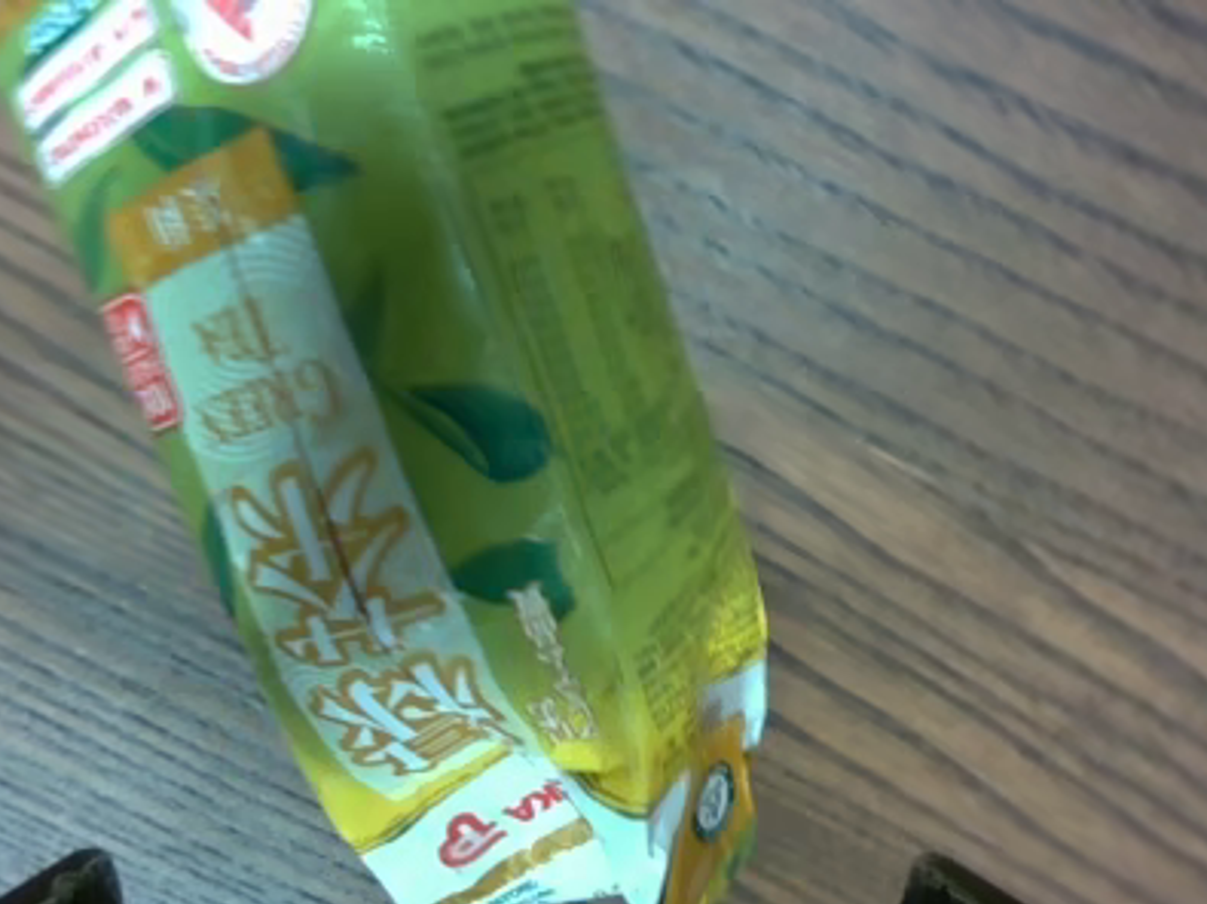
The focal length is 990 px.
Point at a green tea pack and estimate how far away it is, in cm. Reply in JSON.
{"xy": [423, 459], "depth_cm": 9.7}
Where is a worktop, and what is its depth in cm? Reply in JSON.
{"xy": [1126, 368], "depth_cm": 15.4}
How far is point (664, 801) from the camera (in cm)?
11.1
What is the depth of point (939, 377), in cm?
15.3
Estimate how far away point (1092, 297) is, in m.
0.151
